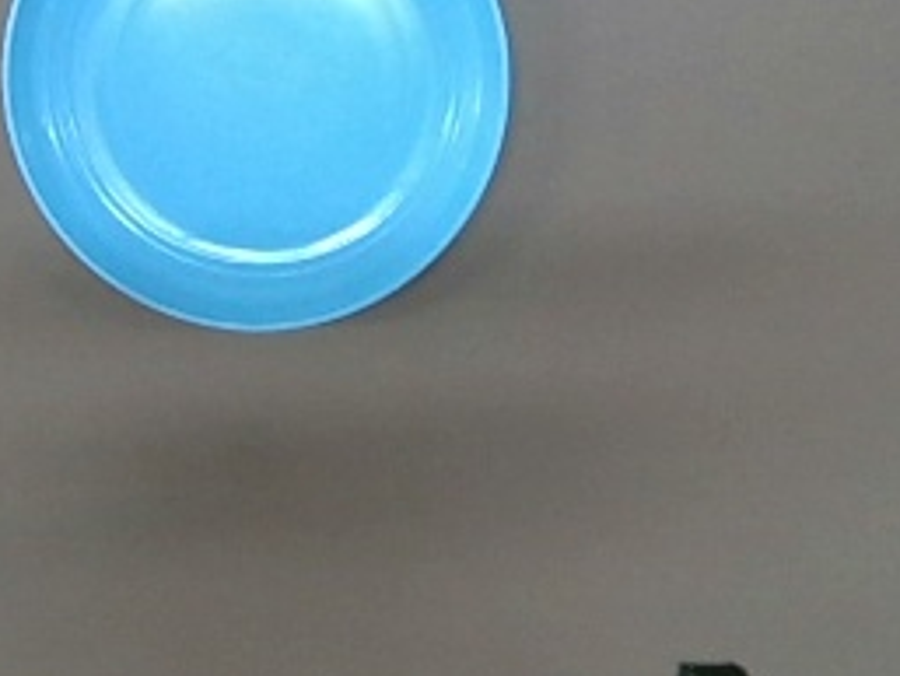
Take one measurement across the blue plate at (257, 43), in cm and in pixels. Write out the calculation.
Real size ≈ 19.7 cm
Edge pixels: (5, 77), (509, 77)
Size in the image = 509 − 5 = 504 px
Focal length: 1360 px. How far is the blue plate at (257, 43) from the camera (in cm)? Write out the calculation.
Distance from the camera = focal length × real size / size in the image = 1360 × 19.7 / 504 = 53.2 cm
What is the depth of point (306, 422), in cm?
57.2
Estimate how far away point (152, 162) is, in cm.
54.8
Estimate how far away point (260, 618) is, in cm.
58.4
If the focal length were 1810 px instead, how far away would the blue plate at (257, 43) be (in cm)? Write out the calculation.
Distance from the camera = focal length × real size / size in the image = 1810 × 19.7 / 504 = 70.7 cm
